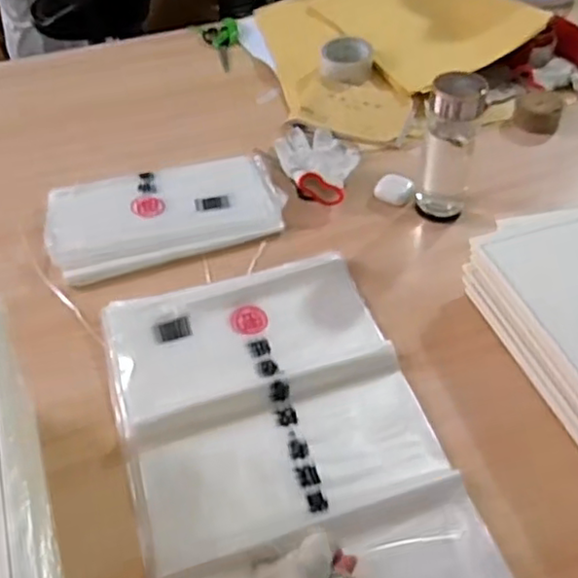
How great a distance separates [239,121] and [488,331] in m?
0.597

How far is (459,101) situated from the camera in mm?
754

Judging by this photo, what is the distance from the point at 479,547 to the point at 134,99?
3.247 feet

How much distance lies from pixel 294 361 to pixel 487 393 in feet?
0.685

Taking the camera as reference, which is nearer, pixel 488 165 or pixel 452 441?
pixel 452 441

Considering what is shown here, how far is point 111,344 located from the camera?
28.59 inches

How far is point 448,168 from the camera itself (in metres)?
0.822

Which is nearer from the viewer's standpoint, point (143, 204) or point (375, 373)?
point (375, 373)

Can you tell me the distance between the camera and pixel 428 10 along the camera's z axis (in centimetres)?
118.9

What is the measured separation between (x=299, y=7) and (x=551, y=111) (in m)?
0.578

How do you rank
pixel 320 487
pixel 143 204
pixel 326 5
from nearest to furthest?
pixel 320 487 < pixel 143 204 < pixel 326 5

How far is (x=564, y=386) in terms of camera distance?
62.9 centimetres

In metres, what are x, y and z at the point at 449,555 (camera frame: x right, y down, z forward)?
(0.136, 0.226, 0.555)

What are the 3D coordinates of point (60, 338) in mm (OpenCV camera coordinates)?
(-265, 57, 749)

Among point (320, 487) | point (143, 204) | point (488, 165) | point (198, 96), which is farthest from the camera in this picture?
point (198, 96)

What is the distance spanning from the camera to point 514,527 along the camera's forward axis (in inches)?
22.92

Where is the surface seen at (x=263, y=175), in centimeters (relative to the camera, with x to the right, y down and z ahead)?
(-3.7, -16.3, 92.2)

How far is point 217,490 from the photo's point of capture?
23.93 inches

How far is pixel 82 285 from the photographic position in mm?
807

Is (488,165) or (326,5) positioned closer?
(488,165)

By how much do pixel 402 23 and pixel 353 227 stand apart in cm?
52.1

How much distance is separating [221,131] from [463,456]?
0.717 metres

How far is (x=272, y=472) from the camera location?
0.623 metres
